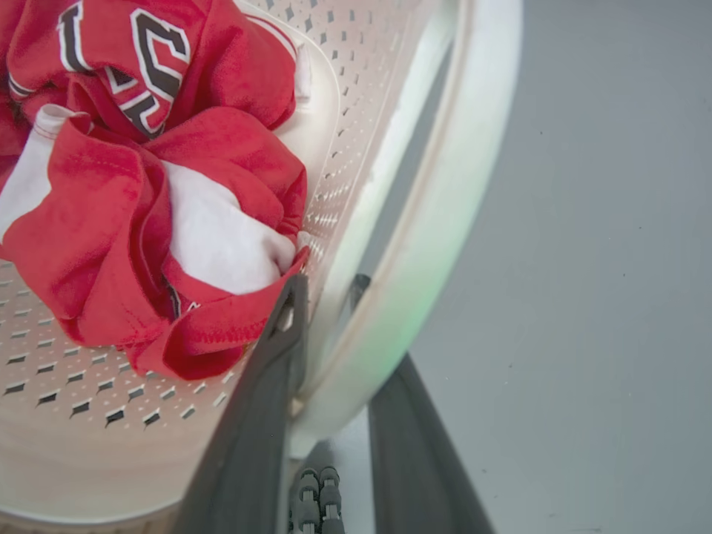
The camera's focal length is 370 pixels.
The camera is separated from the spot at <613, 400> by 17 inches.
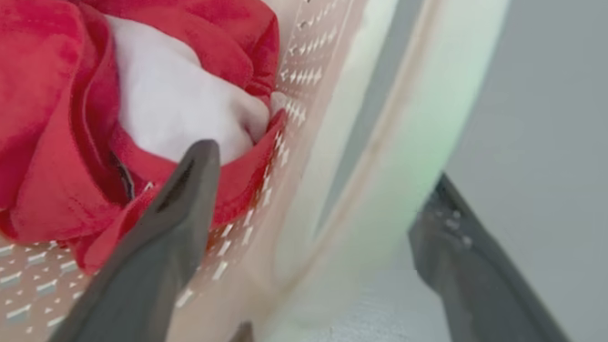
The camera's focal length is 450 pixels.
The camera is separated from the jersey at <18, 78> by 6 inches.
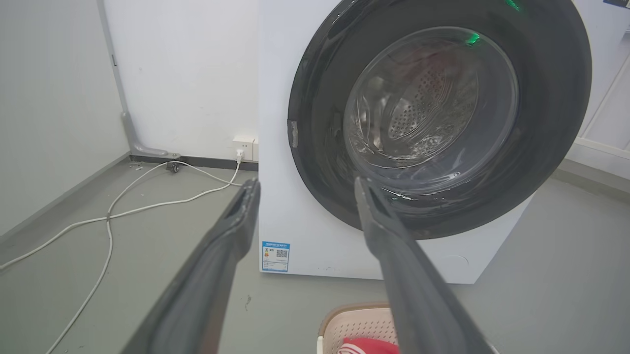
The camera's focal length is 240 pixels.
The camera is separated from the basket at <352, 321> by 19 inches.
